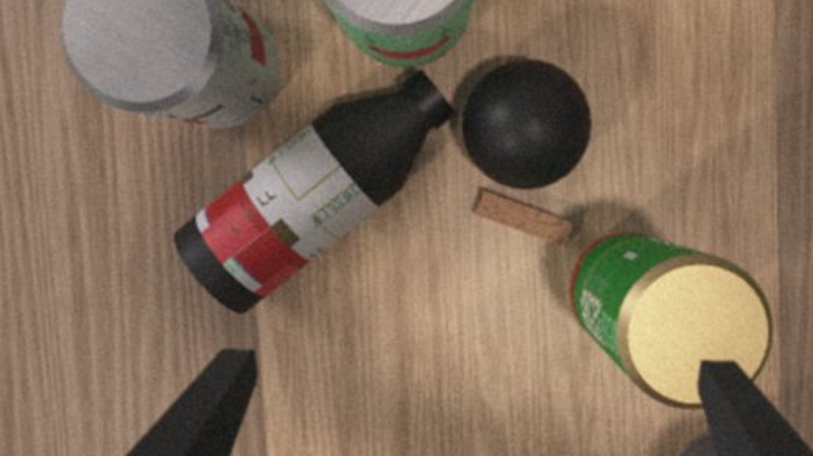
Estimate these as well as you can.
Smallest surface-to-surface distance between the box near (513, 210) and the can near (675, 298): 0.5 inches
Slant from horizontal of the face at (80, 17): 0°
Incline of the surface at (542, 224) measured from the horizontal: 0°
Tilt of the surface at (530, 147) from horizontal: 22°
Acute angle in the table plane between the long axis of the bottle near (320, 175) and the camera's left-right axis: 39°
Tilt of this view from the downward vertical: 5°
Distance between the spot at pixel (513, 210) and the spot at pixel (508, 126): 2.7 inches
